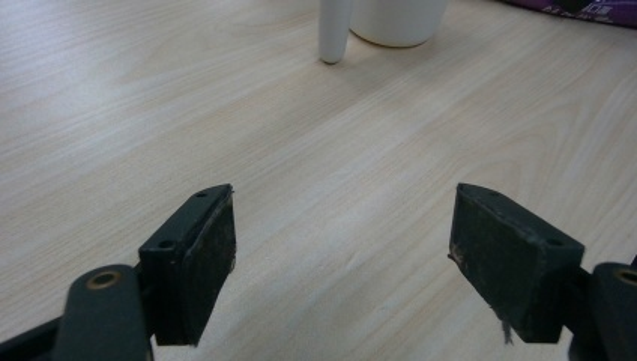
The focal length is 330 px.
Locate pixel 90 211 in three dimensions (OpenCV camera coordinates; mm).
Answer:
(-99, 13, 141)

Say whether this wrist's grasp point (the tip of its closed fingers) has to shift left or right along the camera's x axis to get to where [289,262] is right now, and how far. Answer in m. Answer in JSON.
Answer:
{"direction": "left", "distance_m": 0.022}

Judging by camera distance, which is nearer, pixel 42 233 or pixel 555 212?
pixel 42 233

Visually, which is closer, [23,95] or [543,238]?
[543,238]

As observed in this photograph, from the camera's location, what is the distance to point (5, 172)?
0.149 metres

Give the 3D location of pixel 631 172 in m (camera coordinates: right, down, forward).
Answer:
(0.172, -0.005, 0.178)

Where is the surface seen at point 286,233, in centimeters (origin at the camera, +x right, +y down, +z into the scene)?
(-1.4, 2.3, 14.1)

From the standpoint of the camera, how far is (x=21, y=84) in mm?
181

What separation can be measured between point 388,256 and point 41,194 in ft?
0.508

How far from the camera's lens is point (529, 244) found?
67 millimetres

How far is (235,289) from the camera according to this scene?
12.6 centimetres

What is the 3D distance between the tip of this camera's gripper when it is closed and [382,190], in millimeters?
50

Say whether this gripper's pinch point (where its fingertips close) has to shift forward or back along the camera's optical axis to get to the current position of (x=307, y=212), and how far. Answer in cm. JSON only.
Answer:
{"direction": "forward", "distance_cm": 3.5}

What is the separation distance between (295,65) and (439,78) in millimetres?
94

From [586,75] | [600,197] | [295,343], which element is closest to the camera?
[295,343]

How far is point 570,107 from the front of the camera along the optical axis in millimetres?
206

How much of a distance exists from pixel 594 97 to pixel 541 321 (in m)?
0.218

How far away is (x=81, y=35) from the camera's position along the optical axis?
21.1 cm

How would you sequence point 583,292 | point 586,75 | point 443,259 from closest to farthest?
point 583,292
point 443,259
point 586,75

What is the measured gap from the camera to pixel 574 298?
0.207ft

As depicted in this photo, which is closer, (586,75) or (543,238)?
(543,238)

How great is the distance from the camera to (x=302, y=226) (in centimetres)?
14.4

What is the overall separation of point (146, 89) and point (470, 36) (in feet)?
0.750

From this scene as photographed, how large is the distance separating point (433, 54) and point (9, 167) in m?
0.250

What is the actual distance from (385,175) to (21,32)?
24.6 cm

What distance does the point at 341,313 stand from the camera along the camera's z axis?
124mm

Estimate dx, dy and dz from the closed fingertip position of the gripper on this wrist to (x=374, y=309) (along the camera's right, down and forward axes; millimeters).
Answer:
(12, 42, 13)
